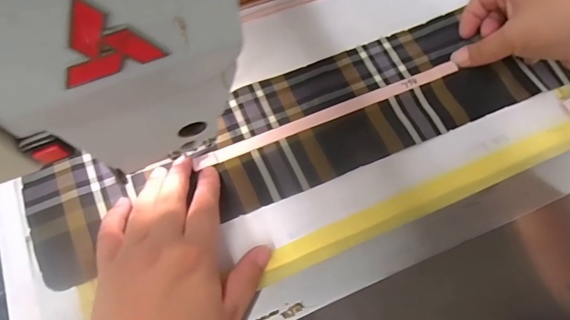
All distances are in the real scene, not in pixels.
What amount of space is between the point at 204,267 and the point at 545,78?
1.198 ft

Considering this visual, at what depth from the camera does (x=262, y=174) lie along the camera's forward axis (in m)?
0.326

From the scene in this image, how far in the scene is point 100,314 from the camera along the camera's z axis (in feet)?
0.814

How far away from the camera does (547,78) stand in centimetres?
37.5

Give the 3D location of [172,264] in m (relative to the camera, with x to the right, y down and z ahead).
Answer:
(-0.079, 0.073, 0.253)

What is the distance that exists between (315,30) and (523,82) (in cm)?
20.9

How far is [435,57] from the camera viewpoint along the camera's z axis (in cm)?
37.7

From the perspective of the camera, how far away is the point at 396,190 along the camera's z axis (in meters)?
0.325

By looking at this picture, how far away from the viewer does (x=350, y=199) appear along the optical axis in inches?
12.71

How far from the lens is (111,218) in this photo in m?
0.281

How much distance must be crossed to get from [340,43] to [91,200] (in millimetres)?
278

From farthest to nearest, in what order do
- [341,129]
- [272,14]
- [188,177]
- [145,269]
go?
[272,14], [341,129], [188,177], [145,269]

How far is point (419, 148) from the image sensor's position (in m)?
0.340

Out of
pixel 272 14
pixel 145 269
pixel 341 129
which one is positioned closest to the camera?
pixel 145 269

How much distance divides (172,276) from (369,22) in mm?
310

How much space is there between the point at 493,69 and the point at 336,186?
201 mm

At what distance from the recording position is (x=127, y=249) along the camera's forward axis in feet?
0.855

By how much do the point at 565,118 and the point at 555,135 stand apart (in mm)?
21

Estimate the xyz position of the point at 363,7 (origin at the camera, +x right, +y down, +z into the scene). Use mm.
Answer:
(81, -160, 396)

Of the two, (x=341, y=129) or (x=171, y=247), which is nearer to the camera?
(x=171, y=247)

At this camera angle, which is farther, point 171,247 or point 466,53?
point 466,53

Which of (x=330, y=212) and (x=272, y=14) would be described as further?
(x=272, y=14)

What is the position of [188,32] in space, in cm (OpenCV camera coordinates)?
(-3.6, -4.7, 13.5)
